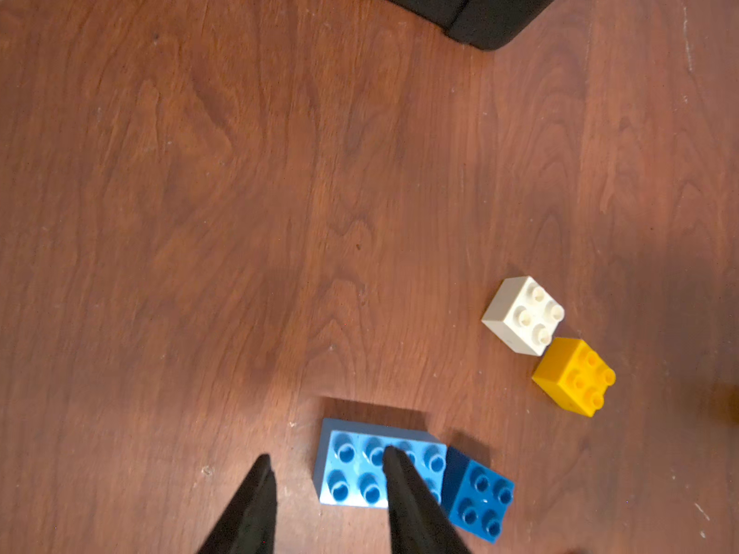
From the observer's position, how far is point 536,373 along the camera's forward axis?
0.206 metres

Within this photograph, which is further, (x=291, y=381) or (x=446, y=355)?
(x=446, y=355)

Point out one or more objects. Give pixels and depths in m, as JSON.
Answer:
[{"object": "long light-blue brick", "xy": [358, 474], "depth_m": 0.147}, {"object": "dark blue square", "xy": [480, 502], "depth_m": 0.169}]

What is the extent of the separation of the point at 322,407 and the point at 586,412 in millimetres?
156

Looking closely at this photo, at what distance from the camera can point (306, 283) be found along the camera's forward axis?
0.164 m

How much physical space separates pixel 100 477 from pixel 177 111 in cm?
16.6

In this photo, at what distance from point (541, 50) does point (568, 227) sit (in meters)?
0.117

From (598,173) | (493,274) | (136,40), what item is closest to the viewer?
(136,40)

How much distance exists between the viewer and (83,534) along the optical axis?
0.124 meters

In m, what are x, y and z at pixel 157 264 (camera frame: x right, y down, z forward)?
(-0.103, -0.006, 0.140)

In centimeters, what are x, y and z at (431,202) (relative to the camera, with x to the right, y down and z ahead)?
(3.6, -4.2, 19.2)

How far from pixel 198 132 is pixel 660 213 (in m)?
0.322

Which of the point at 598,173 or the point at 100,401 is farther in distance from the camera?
the point at 598,173

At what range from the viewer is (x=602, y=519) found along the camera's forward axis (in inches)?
8.67

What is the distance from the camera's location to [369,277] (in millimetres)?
176

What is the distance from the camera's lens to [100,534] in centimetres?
12.6

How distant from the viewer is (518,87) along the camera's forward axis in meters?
0.220

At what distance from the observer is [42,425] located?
12.1 centimetres
